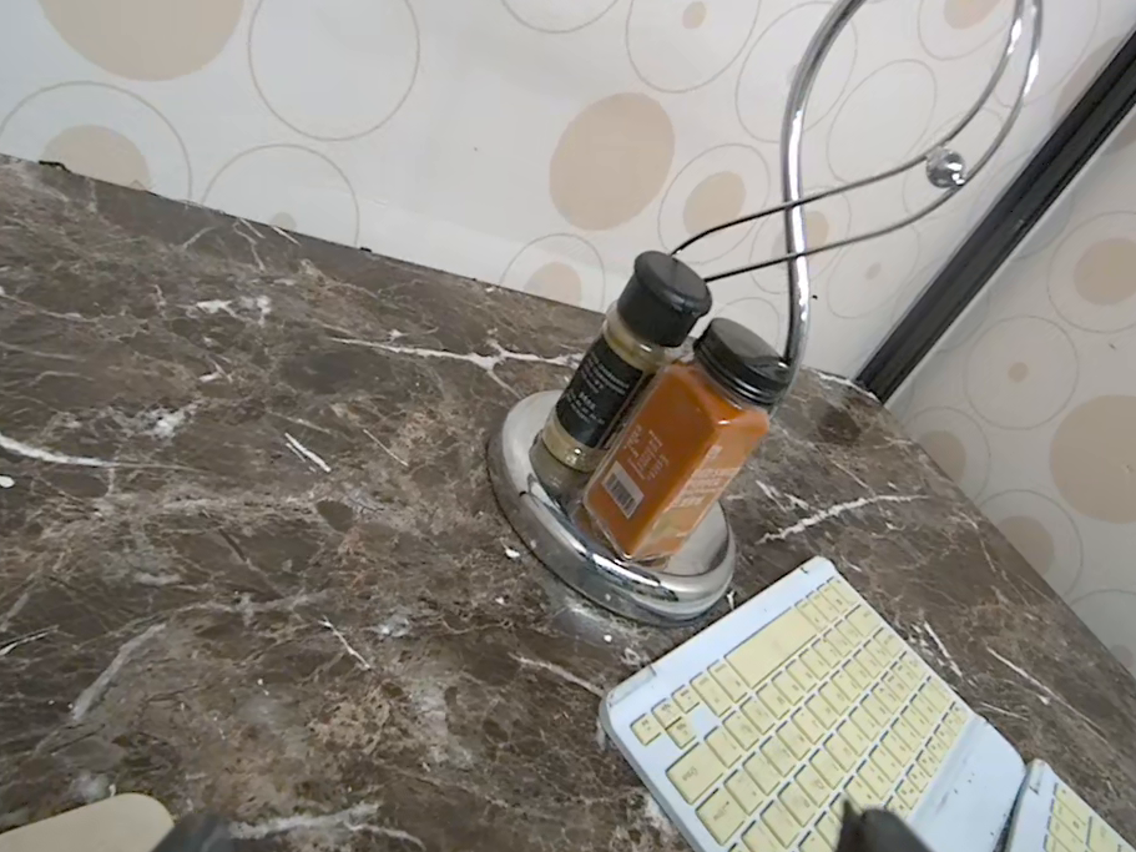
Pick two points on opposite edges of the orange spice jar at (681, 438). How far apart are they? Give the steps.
Actual size ≈ 5.3 cm
Edges: (636, 405), (734, 478)
Size in the image = √((734 - 636)² + (478 - 405)²) = 122 px
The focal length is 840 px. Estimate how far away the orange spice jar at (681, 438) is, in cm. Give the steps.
Depth = focal length · actual size / size in the image = 840 · 5.3 / 122 = 36.5 cm
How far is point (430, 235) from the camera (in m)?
0.61
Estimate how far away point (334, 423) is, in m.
0.40
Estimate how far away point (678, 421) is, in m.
0.37
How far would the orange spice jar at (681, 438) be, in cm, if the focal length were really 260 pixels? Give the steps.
Depth = focal length · actual size / size in the image = 260 · 5.3 / 122 = 11.3 cm
